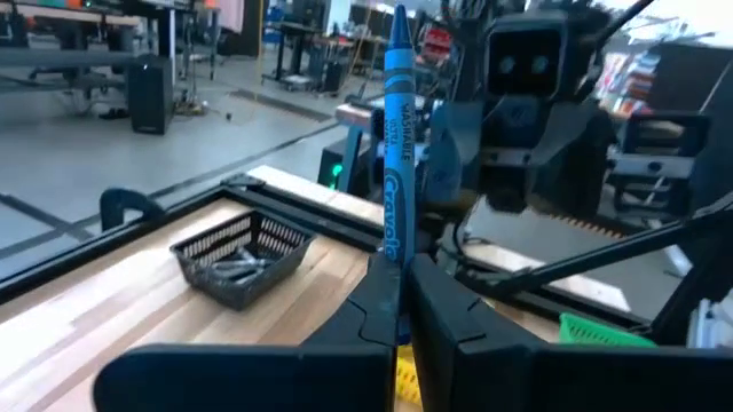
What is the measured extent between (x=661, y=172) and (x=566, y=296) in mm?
447

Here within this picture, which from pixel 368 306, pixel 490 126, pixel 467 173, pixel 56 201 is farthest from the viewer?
pixel 56 201

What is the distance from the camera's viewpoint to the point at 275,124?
422.6 cm

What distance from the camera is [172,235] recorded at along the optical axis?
541 millimetres

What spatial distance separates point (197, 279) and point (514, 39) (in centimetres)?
40.5

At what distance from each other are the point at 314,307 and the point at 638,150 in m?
0.380

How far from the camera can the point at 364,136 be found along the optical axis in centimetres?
174.9

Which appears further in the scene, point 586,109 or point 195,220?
point 195,220

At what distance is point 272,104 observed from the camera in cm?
499.6

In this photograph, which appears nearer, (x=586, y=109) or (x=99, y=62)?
(x=586, y=109)

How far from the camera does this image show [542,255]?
2661 mm

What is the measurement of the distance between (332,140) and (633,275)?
3.006m

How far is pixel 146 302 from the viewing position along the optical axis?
0.419m

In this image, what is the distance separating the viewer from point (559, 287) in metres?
0.603

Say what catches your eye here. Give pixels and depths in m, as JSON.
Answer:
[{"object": "blue crayon", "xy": [395, 137], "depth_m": 0.100}]

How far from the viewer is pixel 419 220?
0.566 meters

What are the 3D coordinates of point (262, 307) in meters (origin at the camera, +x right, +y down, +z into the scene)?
(-0.129, 0.120, 0.452)

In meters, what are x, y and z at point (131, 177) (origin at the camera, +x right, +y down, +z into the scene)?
(-1.599, -0.210, 2.474)
